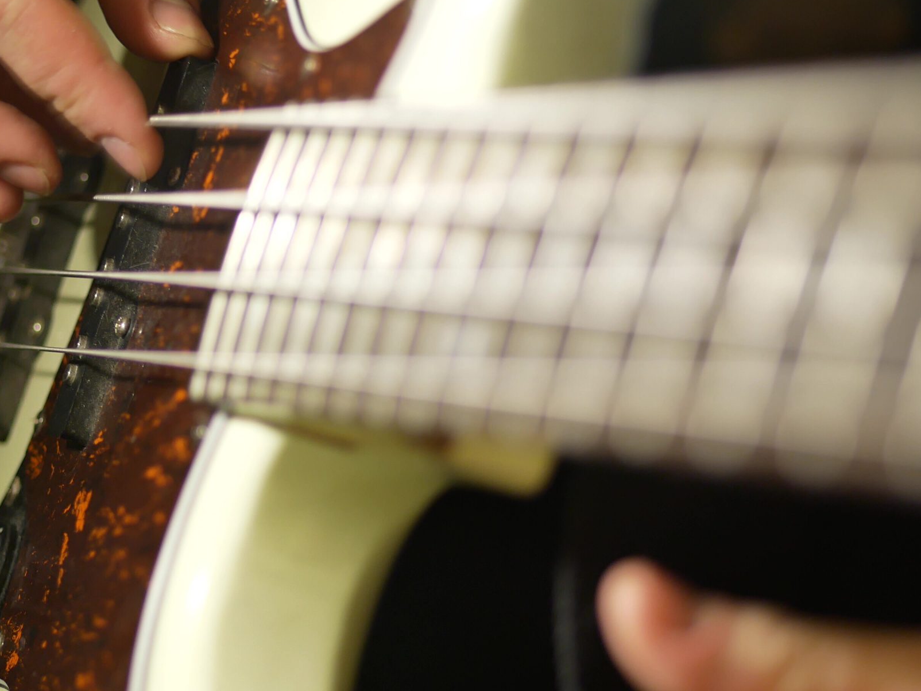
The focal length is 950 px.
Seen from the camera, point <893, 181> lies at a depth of 12.3 centimetres.
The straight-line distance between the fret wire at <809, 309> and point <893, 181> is 2.0 centimetres.
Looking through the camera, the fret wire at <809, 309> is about 12.5 centimetres away.
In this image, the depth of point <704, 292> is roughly 13.1 centimetres.
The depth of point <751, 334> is 12.7 centimetres.
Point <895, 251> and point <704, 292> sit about 2.4 centimetres from each other.
